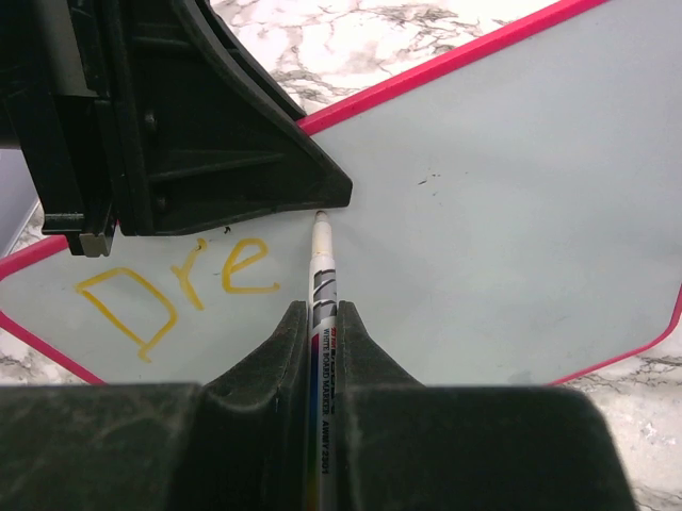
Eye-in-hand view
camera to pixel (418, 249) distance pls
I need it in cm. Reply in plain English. Pixel (418, 249) sits about 20.8 cm away.
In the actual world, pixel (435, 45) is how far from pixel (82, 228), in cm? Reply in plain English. About 47.5 cm, straight-line.
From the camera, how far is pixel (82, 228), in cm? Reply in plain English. Looks like 11.9 cm.
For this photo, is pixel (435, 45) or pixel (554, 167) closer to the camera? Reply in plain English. Pixel (554, 167) is closest.
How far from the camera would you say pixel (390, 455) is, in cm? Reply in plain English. Somewhere near 3.2 cm.
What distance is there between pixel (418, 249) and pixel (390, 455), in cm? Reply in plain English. The distance is about 18.0 cm.
